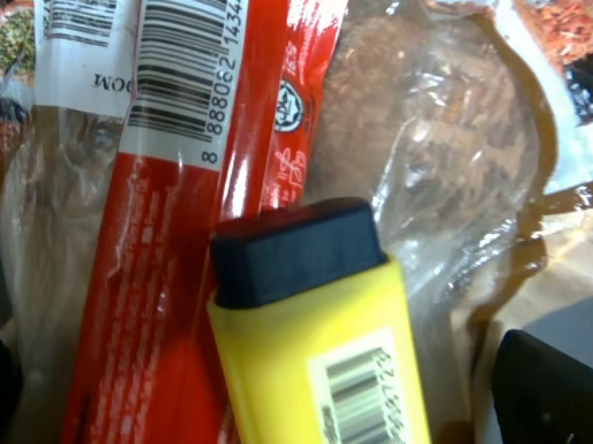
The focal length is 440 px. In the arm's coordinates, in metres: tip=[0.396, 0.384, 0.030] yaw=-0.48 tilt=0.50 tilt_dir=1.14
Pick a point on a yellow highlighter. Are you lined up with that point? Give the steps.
Yellow highlighter: pixel (309, 315)
Going straight down, the gripper lands at: (236, 357)
Gap right in the image ≈ 0.009 m
Gap up in the image ≈ 0.019 m
Image right, in the arm's axes = (cos(yaw), sin(yaw)) = (cos(-0.48), sin(-0.48)) = (0.887, -0.462)
Image up, in the arm's axes = (-sin(yaw), cos(yaw)) = (0.462, 0.887)
Move = gap right · image right + gap up · image up = 0.009 · (0.887, -0.462) + 0.019 · (0.462, 0.887) = (0.017, 0.013) m
Target = tip + move = (0.396, 0.384) + (0.017, 0.013) = (0.413, 0.397) m
Length of the move = √(0.017² + 0.013²) = 0.021 m
Lined up (within 0.02 m)? 0.021 ≥ 0.02, so no
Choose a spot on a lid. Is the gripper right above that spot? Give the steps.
Lid: pixel (287, 250)
Going straight down, the gripper lands at: (236, 357)
Gap right in the image ≈ 0.008 m
Gap up in the image ≈ 0.027 m
Image right, in the arm's axes = (cos(yaw), sin(yaw)) = (cos(-0.48), sin(-0.48)) = (0.887, -0.462)
Image up, in the arm's axes = (-sin(yaw), cos(yaw)) = (0.462, 0.887)
Move = gap right · image right + gap up · image up = 0.008 · (0.887, -0.462) + 0.027 · (0.462, 0.887) = (0.020, 0.020) m
Target = tip + move = (0.396, 0.384) + (0.020, 0.020) = (0.416, 0.404) m
Length of the move = √(0.020² + 0.020²) = 0.028 m
Lined up (within 0.02 m)? 0.028 ≥ 0.02, so no
